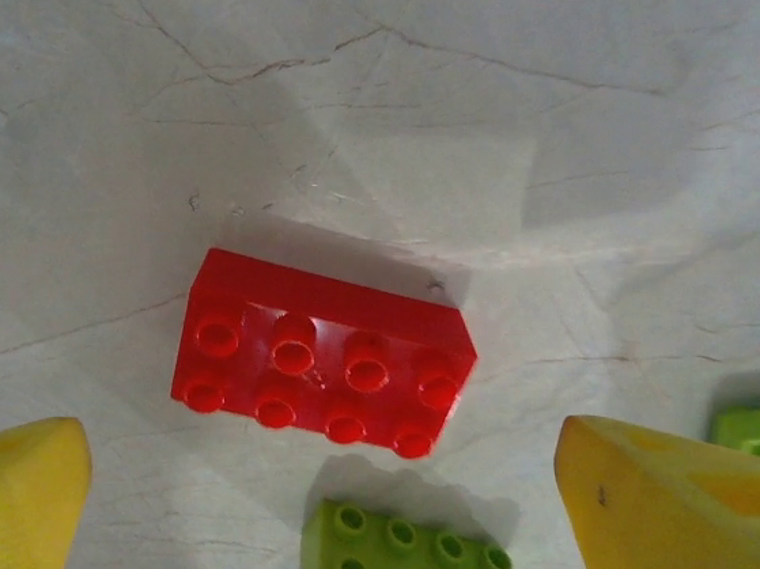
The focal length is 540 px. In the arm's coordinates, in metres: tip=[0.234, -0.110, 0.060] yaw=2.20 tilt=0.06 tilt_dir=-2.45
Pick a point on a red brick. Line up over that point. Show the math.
Red brick: at (322, 355)
Spot straight below the gripper: (320, 361)
Error right in the picture ≈ 0.001 m
Error up in the picture ≈ 0.001 m
Picture right, in the arm's axes = (cos(yaw), sin(yaw)) = (cos(2.20), sin(2.20)) = (-0.589, 0.808)
Picture up, in the arm's axes = (-sin(yaw), cos(yaw)) = (-0.808, -0.589)
Move = error right × picture right + error up × picture up = 0.001 × (-0.589, 0.808) + 0.001 × (-0.808, -0.589) = (-0.001, 0.000) m
Target = tip + move = (0.234, -0.110) + (-0.001, 0.000) = (0.233, -0.110) m
Length of the move = √((-0.001)² + 0.000²) = 0.001 m
Lined up already (within 0.02 m)? 0.001 < 0.02, so yes
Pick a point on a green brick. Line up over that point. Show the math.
Green brick: at (400, 541)
Spot straight below the gripper: (320, 361)
Error right in the picture ≈ 0.022 m
Error up in the picture ≈ -0.069 m
Picture right, in the arm's axes = (cos(yaw), sin(yaw)) = (cos(2.20), sin(2.20)) = (-0.589, 0.808)
Picture up, in the arm's axes = (-sin(yaw), cos(yaw)) = (-0.808, -0.589)
Move = error right × picture right + error up × picture up = 0.022 × (-0.589, 0.808) + (-0.069) × (-0.808, -0.589) = (0.043, 0.058) m
Target = tip + move = (0.234, -0.110) + (0.043, 0.058) = (0.277, -0.052) m
Length of the move = √(0.043² + 0.058²) = 0.072 m
Lined up already (within 0.02 m)? 0.072 ≥ 0.02, so no
